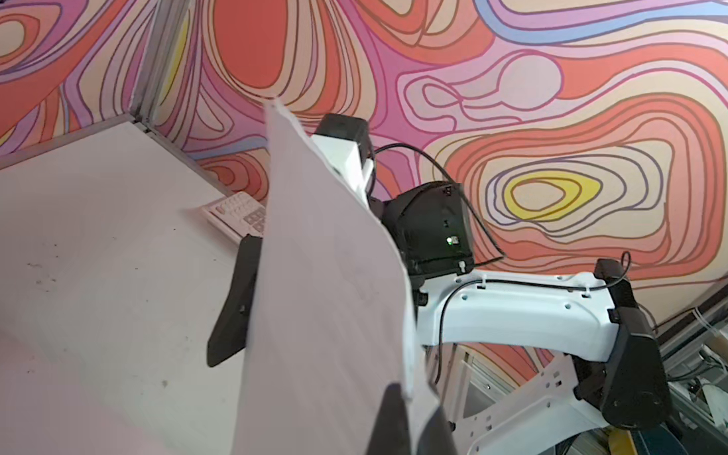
Q1. Pixel 53,296 — depth in centimetres? Just the number.
A1. 62.3

Q2. what is distance of pixel 361,424 to the camera
(in centimetres) Just the number.
A2. 10.9

Q3. Order pixel 620,423 and pixel 691,215 by distance to the camera: which is closest?
A3. pixel 620,423

Q4. Next, the distance between pixel 53,296 and pixel 410,312. (in centimetres) Just the number.
A4. 66.1

Q5. checking depth order, pixel 410,312 or pixel 352,69 nearer the camera?
A5. pixel 410,312

